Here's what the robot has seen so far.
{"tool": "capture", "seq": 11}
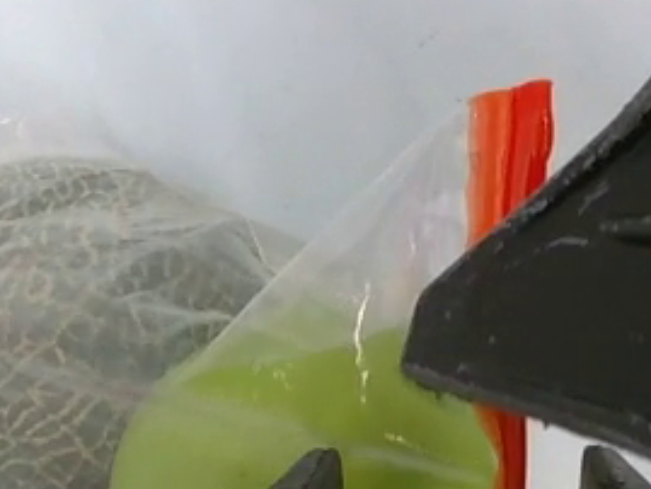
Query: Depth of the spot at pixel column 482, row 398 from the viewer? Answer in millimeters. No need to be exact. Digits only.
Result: 115
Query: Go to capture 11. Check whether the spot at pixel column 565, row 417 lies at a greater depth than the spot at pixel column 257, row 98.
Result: no
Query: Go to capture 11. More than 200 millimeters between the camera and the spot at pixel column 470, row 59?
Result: yes
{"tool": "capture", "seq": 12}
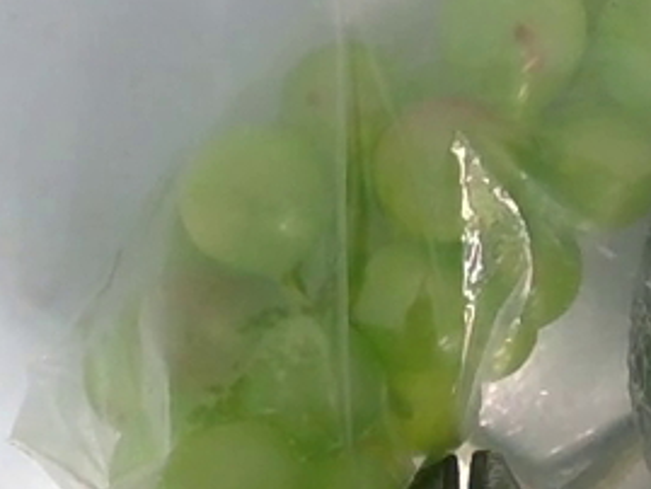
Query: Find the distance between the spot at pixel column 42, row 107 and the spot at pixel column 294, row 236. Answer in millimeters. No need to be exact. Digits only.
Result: 41
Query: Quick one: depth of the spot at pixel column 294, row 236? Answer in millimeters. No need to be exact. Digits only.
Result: 115
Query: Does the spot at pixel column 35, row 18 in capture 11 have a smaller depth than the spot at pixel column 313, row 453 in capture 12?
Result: no
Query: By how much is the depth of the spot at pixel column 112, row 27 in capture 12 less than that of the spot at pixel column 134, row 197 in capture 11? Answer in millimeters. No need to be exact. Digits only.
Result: 214
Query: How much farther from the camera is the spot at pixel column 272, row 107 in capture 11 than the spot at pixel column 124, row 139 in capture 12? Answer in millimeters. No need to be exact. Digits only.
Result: 212
